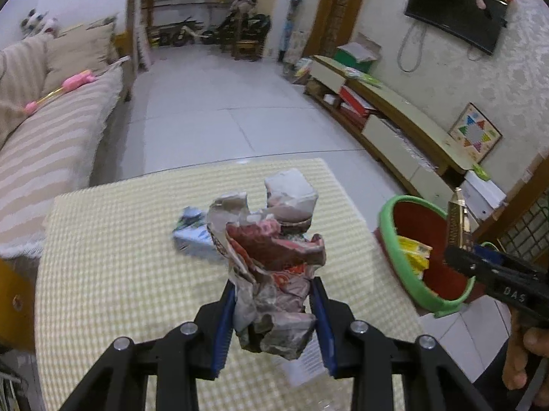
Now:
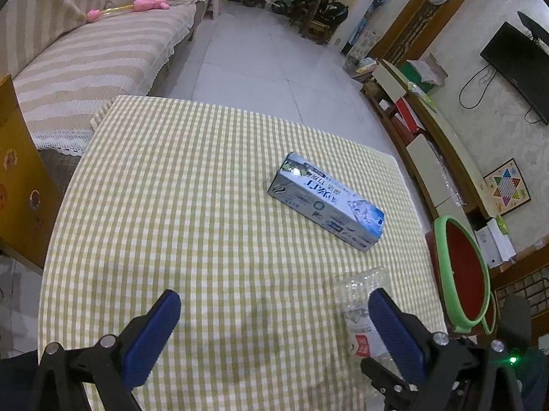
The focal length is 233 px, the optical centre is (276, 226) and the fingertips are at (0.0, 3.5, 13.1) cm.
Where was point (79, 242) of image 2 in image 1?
[57, 329]
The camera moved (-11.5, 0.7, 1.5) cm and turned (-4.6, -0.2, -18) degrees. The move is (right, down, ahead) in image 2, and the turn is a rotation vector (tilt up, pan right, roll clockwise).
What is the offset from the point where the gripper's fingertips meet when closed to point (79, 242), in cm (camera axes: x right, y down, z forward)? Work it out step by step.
Match in image 1: (57, 329)
Lens distortion: too large to triangulate
Depth by eye ≈ 16.1 cm
Right of the camera ≈ -18.6 cm
Down from the camera ≈ 1.6 cm
Offset = (right, down, depth) - fingertips = (-18.6, 1.6, 16.1) - (0.0, 3.5, 13.1) = (-18.6, -1.9, 3.0) cm
Would closing now pinch that exact spot? no
